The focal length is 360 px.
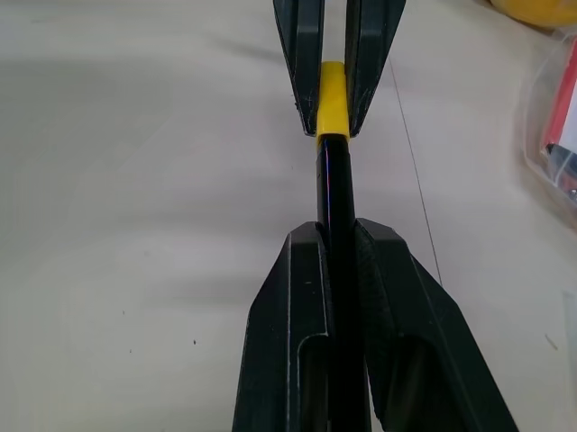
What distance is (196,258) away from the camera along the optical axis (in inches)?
7.66

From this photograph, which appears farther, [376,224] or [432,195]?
[432,195]

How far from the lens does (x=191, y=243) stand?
7.75 inches

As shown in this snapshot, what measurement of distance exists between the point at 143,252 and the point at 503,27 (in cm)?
43.2

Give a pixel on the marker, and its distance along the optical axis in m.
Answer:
[334,184], 0.097 m

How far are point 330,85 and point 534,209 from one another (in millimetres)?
288

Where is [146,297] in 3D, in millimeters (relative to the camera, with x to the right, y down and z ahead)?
(-69, 41, 177)

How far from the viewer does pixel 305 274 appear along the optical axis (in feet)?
0.224

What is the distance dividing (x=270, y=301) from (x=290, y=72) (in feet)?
0.248

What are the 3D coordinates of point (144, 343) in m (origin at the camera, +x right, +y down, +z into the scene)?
(-0.066, 0.061, 0.168)

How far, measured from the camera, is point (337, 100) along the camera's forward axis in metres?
0.109

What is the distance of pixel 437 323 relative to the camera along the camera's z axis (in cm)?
6.0

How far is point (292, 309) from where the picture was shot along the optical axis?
0.062 metres

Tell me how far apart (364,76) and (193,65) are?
178 mm

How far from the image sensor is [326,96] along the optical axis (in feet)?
0.359

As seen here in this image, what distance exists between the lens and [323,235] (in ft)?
0.301

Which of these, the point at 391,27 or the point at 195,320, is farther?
the point at 195,320

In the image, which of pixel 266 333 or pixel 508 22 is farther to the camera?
pixel 508 22
